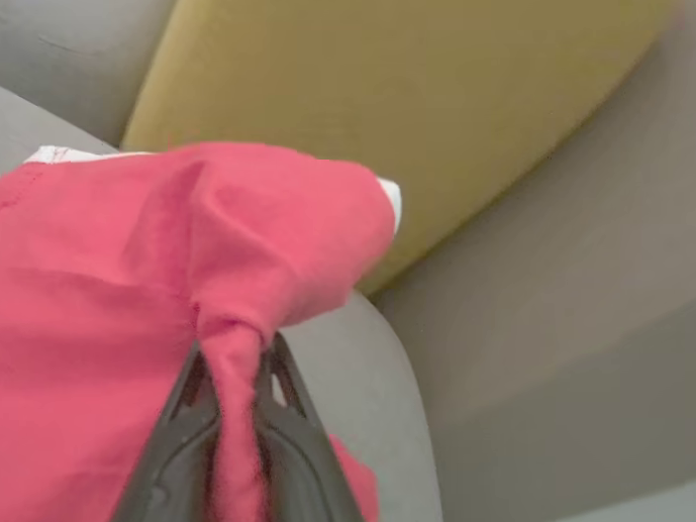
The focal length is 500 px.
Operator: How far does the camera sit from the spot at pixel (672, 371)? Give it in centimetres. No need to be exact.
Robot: About 36cm from the camera.
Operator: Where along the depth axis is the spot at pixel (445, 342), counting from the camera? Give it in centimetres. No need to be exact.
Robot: About 46cm from the camera.
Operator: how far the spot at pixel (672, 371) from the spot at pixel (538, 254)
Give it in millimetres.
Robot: roughly 115mm
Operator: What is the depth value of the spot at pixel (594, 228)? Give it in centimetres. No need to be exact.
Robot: 40cm.
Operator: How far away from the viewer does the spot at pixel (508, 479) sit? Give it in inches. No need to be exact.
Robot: Around 17in.
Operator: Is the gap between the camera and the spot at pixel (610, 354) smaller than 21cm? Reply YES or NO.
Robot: NO.
